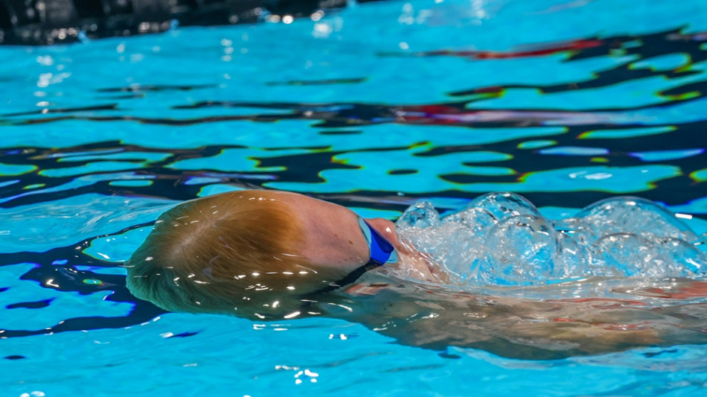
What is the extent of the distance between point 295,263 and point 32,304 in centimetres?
95

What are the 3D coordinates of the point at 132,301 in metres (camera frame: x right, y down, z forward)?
(-0.64, 0.30, 4.73)

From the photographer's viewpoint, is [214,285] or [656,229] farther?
[656,229]

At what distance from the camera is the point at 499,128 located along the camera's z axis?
28.2 feet

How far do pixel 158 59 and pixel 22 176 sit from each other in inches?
189

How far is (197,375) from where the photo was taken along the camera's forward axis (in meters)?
4.02

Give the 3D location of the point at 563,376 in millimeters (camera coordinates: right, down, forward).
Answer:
(494, 418, 3869)

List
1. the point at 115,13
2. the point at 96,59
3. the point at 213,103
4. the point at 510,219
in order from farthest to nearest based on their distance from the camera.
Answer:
the point at 115,13, the point at 96,59, the point at 213,103, the point at 510,219

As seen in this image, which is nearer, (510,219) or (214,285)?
(214,285)

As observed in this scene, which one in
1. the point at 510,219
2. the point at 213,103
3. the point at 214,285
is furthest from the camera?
the point at 213,103

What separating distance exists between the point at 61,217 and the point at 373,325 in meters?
2.01

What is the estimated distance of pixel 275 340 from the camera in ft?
14.1

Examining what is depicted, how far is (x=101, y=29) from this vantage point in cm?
1372

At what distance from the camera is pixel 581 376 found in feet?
12.6

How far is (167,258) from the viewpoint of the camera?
4.38m

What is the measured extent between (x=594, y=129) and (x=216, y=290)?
439 cm

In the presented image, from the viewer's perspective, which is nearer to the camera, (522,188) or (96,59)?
(522,188)

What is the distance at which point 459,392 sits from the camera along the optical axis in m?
3.87

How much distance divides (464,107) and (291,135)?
49.3 inches

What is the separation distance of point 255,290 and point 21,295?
97 centimetres

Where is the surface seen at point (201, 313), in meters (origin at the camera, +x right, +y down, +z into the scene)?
(-0.41, 0.31, 4.49)

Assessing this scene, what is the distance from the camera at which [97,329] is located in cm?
452

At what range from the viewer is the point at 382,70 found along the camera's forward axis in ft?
36.6
